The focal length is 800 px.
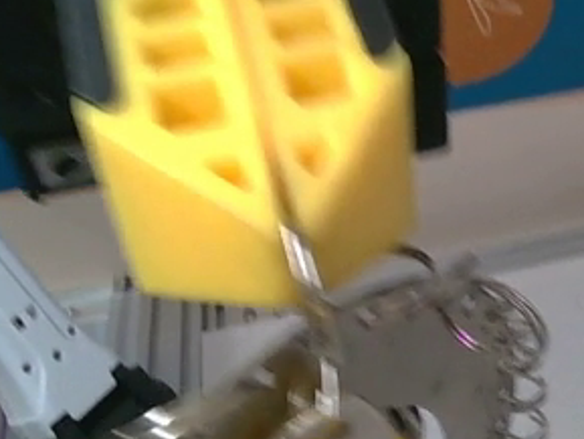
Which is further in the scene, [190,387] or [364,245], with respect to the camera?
[190,387]

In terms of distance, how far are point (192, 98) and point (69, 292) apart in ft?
2.498

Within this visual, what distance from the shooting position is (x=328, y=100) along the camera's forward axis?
12.9cm

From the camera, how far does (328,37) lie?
13.3 cm

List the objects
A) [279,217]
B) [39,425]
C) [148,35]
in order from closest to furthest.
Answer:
[279,217] → [148,35] → [39,425]

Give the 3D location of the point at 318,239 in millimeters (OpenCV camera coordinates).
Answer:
(4, 3, 109)

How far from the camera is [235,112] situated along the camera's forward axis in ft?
0.390

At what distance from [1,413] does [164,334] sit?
15.2 centimetres

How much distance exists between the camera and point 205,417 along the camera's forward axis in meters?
0.120

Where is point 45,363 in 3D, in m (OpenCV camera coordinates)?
(-0.144, 0.085, 0.498)

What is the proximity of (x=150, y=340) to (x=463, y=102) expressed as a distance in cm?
38.1

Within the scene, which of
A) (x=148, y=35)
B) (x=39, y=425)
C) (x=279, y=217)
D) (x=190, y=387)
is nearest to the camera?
(x=279, y=217)

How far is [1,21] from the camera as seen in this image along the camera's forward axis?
0.533ft

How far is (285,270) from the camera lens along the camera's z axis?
0.110 m

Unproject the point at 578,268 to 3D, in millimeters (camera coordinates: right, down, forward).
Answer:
(284, 48, 757)

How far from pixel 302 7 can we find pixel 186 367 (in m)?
0.640

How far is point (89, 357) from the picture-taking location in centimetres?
51.7

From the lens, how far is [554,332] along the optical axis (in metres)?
0.691

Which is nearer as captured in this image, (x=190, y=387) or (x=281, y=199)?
(x=281, y=199)

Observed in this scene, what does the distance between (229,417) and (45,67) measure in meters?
0.088

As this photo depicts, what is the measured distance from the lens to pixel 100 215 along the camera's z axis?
0.819 metres

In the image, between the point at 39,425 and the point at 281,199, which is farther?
the point at 39,425

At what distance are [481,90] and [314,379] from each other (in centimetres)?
69.7
